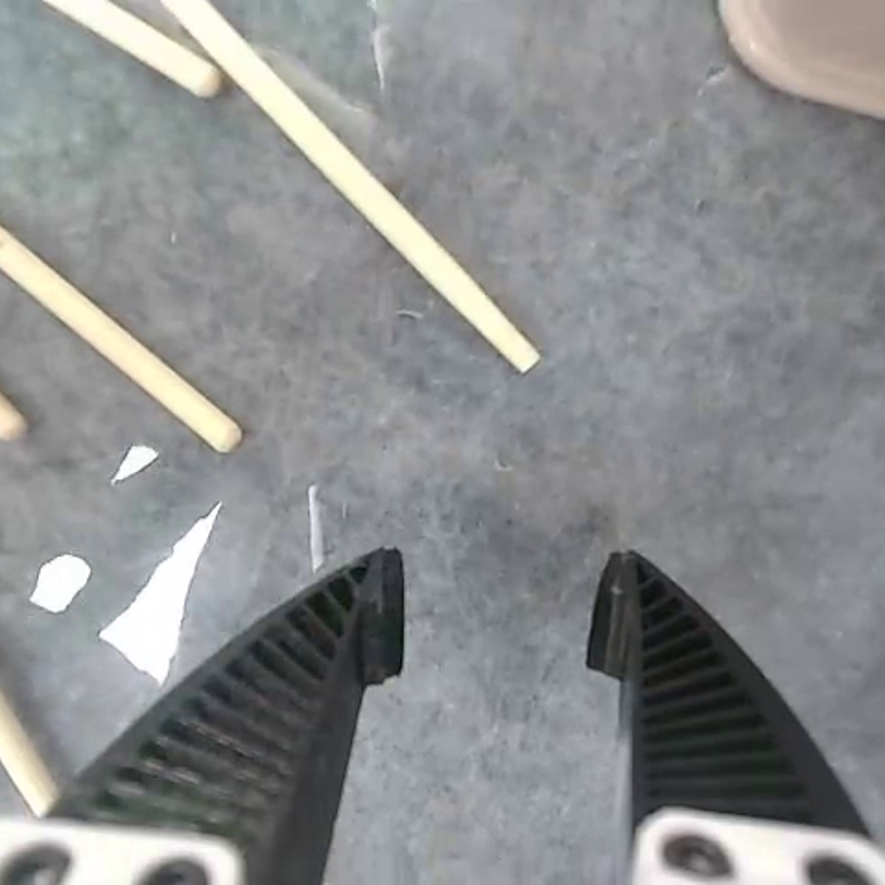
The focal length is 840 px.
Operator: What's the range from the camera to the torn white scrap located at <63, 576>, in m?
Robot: It's roughly 0.157 metres from the lens.
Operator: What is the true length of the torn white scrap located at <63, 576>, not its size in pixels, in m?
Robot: 0.012 metres.
